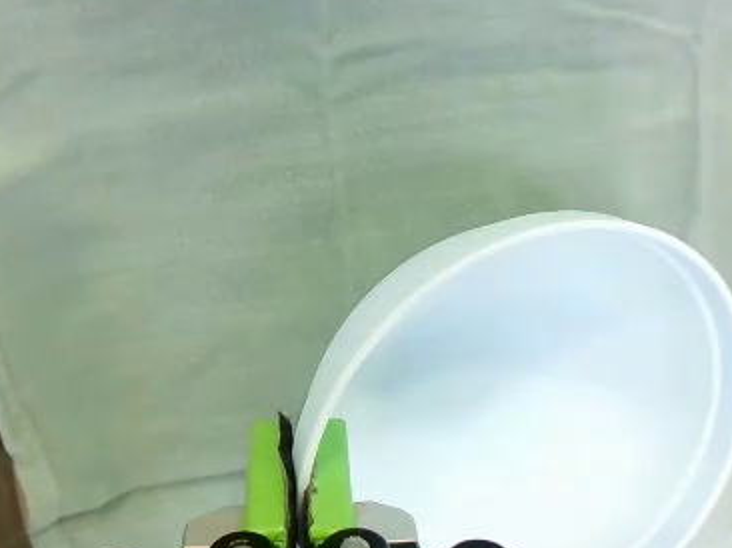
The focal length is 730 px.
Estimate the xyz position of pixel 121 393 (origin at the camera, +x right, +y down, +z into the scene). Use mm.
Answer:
(-59, 29, 167)

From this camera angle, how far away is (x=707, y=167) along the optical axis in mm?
201

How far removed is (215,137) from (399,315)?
60mm

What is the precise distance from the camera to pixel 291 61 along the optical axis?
0.159 metres

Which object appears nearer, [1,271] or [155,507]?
[1,271]

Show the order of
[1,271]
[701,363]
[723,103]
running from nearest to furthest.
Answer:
1. [1,271]
2. [701,363]
3. [723,103]

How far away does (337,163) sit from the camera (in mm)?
175

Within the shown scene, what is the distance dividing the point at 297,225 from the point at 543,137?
6.8 centimetres

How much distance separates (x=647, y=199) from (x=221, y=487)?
144 mm

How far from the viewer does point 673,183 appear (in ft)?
0.656

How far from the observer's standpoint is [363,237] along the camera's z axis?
184mm

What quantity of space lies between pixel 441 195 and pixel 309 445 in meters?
0.079

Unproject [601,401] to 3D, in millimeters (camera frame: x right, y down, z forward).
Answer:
(61, 33, 182)

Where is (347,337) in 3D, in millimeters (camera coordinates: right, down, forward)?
(-4, 13, 147)

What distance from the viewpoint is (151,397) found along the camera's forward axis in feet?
0.561

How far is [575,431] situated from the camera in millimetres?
185

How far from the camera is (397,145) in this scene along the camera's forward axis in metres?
0.178

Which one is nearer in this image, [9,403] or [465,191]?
[9,403]

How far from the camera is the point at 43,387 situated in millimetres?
156

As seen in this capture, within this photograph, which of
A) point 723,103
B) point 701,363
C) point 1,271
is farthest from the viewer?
point 723,103

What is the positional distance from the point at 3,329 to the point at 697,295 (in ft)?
0.532

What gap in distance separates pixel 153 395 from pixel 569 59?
0.135m
